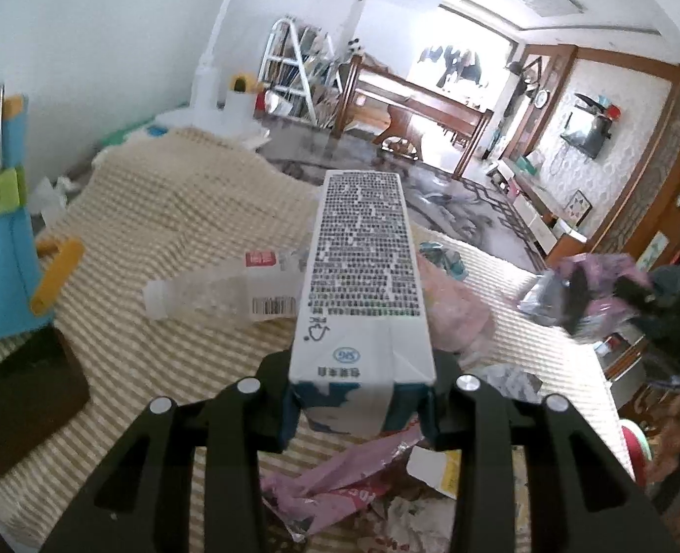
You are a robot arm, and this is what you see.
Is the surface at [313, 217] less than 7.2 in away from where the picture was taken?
no
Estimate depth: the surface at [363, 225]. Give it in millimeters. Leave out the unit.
121
